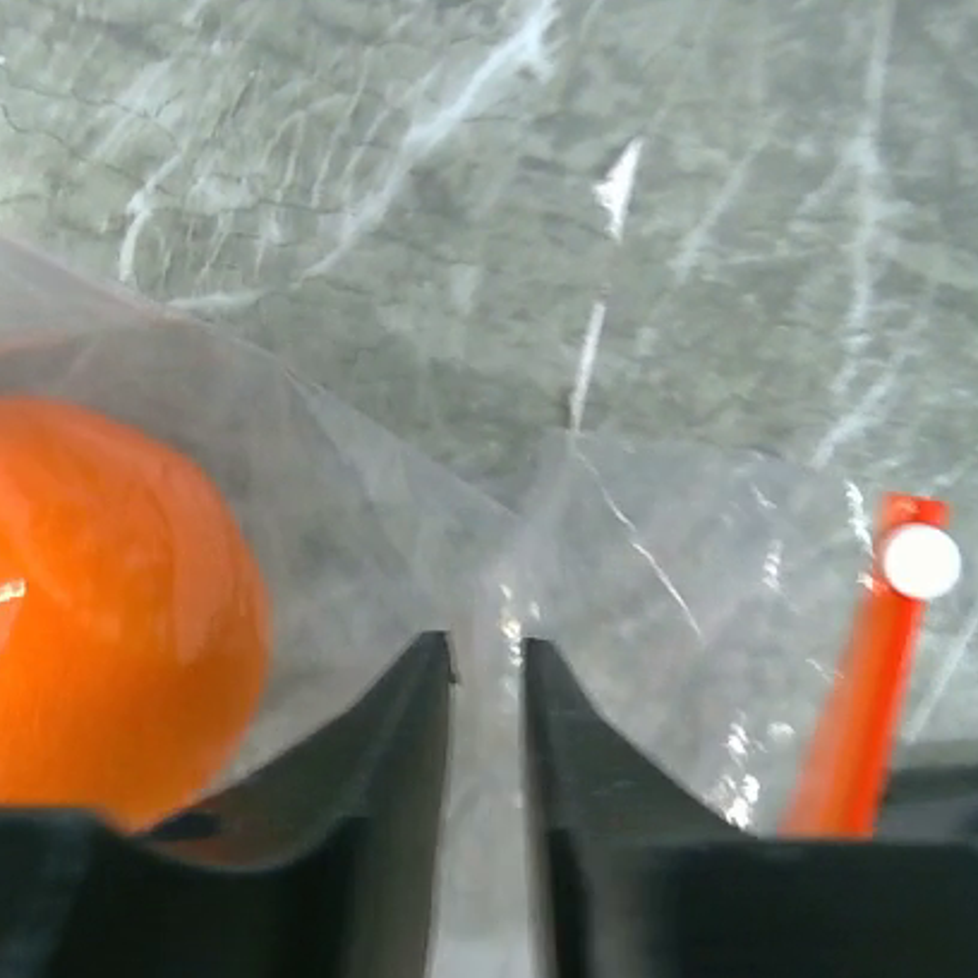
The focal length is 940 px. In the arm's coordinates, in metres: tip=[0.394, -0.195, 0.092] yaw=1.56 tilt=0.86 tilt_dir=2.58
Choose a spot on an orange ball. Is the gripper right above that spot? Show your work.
Orange ball: pixel (13, 598)
Spot straight below the gripper: (324, 570)
Gap right in the picture ≈ -0.065 m
Gap up in the picture ≈ 0.012 m, after correcting for the viewing angle (in raw pixels, the point is below the landing spot)
Picture right, in the arm's axes = (cos(yaw), sin(yaw)) = (cos(1.56), sin(1.56)) = (0.011, 1.000)
Picture up, in the arm's axes = (-sin(yaw), cos(yaw)) = (-1.000, 0.011)
Move = gap right · picture right + gap up · picture up = -0.065 · (0.011, 1.000) + 0.012 · (-1.000, 0.011) = (-0.013, -0.065) m
Target = tip + move = (0.394, -0.195) + (-0.013, -0.065) = (0.381, -0.260) m
Distance to move = √((-0.013)² + (-0.065)²) = 0.066 m
Lined up (within 0.02 m)? 0.066 ≥ 0.02, so no
